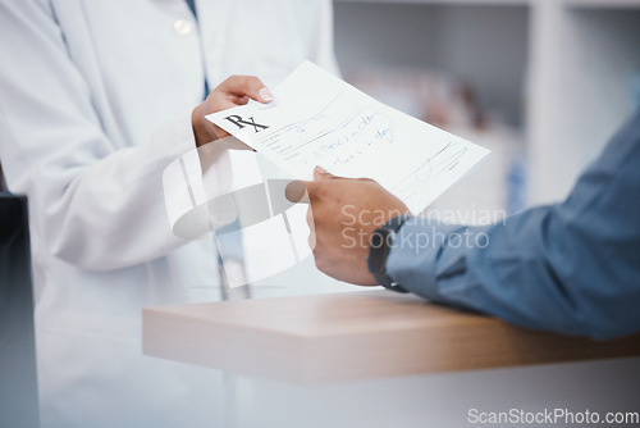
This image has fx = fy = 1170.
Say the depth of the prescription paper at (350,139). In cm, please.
around 103.4 cm
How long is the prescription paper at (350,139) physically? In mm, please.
around 235 mm
